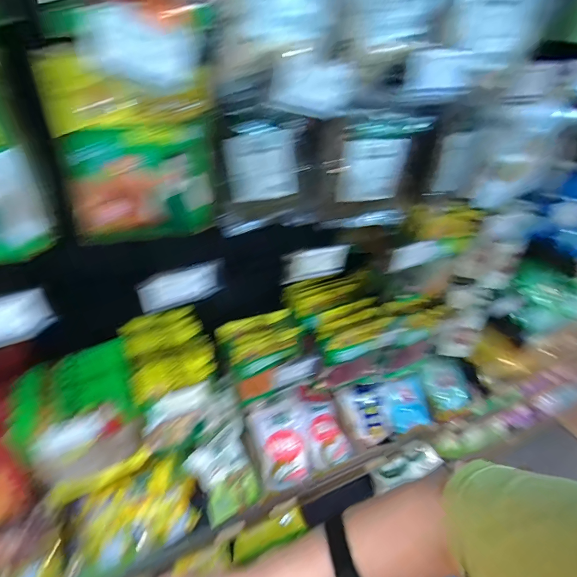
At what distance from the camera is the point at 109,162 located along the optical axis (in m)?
0.392

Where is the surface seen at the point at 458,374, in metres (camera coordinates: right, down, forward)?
(0.585, 0.298, 1.202)

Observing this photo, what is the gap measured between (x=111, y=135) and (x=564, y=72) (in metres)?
0.590

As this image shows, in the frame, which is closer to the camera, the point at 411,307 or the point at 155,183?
the point at 155,183

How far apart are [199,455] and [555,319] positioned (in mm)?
1194

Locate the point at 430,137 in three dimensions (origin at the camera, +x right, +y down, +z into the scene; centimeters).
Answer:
(21.7, -23.2, 53.4)

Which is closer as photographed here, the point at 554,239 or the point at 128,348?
the point at 128,348

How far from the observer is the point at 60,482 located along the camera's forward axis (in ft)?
2.001

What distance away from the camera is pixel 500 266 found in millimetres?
903

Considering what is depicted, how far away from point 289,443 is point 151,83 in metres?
0.922

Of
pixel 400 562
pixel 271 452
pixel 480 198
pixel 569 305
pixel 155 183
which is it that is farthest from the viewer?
pixel 569 305

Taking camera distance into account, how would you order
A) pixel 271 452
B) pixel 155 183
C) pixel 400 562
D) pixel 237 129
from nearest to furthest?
1. pixel 400 562
2. pixel 155 183
3. pixel 237 129
4. pixel 271 452

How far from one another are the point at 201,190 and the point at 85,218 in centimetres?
14.2

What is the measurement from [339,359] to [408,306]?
0.255 meters

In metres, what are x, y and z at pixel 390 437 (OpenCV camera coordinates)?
(0.315, 0.463, 1.079)

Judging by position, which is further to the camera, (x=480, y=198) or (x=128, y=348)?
(x=480, y=198)

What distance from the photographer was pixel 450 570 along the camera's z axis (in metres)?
0.337

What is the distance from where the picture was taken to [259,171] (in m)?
0.491

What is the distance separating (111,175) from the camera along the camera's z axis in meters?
0.401

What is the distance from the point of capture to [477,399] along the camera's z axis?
1248 millimetres

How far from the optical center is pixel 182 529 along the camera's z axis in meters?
0.842

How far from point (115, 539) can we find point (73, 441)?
1.224ft

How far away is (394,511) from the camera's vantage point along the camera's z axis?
36.7 centimetres
